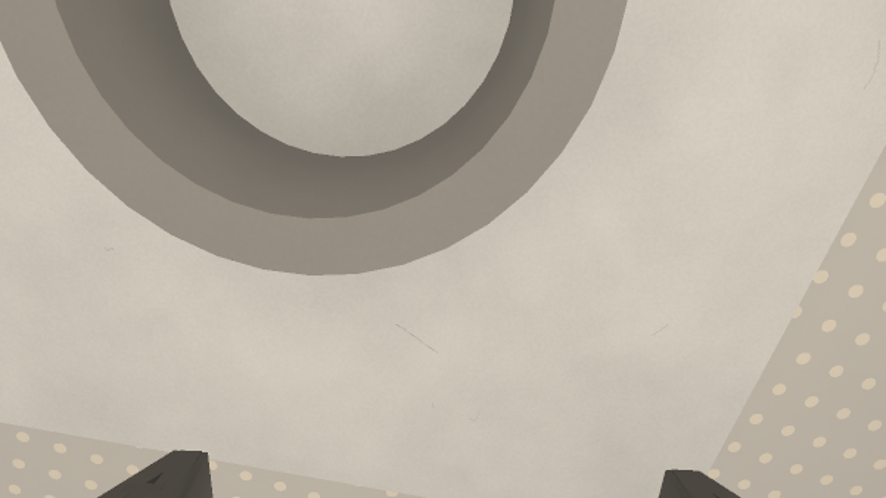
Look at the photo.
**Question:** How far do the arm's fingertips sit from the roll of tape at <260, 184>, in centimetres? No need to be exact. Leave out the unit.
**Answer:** 7

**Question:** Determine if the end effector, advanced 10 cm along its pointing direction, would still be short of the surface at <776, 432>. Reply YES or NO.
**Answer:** NO

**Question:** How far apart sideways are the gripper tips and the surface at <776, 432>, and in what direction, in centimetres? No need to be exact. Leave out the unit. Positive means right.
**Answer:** 10

